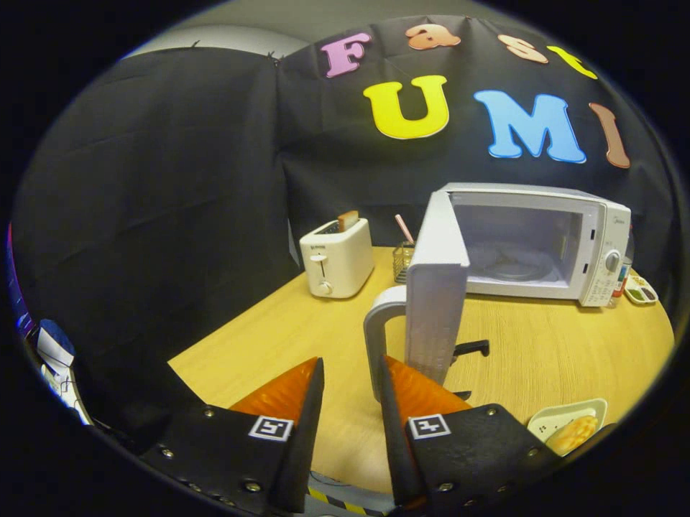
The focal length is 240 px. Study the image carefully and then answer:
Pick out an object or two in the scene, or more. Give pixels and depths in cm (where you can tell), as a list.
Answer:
- wooden table (288,338): 43.4 cm
- microwave (535,244)
- door handle (376,338)
- toaster (336,257): 49.8 cm
- food (573,434)

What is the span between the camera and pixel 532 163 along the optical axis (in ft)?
1.626

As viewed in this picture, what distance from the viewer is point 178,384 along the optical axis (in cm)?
62.2

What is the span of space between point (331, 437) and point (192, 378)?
298mm

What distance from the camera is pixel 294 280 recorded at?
0.748 m

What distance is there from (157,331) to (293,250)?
74.1cm

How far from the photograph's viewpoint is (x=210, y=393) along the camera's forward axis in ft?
0.926

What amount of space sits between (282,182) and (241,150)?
25.5 centimetres

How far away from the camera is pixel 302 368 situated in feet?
0.397

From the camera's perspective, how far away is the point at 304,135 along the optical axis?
2.825ft

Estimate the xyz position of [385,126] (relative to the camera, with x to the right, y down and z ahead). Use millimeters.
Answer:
(140, -549, 711)

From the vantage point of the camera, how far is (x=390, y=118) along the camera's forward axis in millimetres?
691

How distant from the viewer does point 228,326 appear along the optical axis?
20.08 inches

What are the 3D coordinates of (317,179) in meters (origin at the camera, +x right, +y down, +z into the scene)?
(-0.115, -0.376, 0.919)

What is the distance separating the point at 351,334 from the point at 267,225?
703mm

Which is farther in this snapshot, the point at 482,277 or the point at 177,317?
the point at 177,317

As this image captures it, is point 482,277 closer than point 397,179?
Yes
